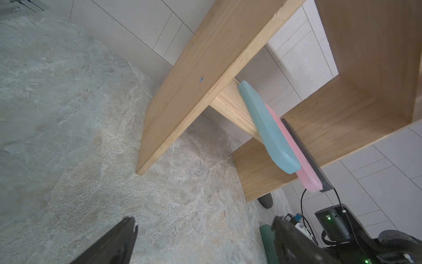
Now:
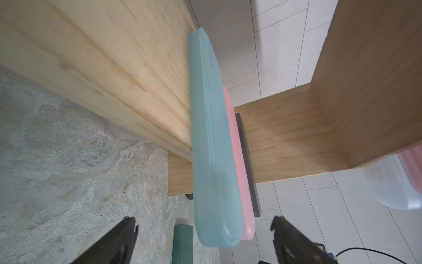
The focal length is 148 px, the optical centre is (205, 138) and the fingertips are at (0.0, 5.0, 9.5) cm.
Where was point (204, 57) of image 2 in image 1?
[250, 91]
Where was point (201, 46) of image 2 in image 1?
[246, 88]
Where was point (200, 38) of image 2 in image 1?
[244, 85]
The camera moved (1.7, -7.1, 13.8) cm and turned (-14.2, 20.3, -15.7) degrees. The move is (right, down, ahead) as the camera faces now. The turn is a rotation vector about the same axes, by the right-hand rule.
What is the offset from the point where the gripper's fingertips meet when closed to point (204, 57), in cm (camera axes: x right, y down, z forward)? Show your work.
Same point in image 1: (250, 91)
Lens distortion: small, but non-square pixels can throw off triangulation
Depth ≈ 15.3 cm
Right of the camera ≈ -0.1 cm
Down from the camera ≈ -7.9 cm
Offset = (right, down, depth) − fingertips = (-0.1, -7.9, 15.3) − (0.0, 5.0, 9.5) = (-0.1, -12.9, 5.8) cm
Between the fingers? no
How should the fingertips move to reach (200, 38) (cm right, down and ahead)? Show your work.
Same point in image 1: (244, 85)
Lens distortion: small, but non-square pixels can throw off triangulation
Depth ≈ 16.4 cm
Right of the camera ≈ -0.5 cm
Down from the camera ≈ -10.4 cm
Offset = (right, down, depth) − fingertips = (-0.5, -10.4, 16.4) − (0.0, 5.0, 9.5) = (-0.5, -15.4, 6.9) cm
Between the fingers? no
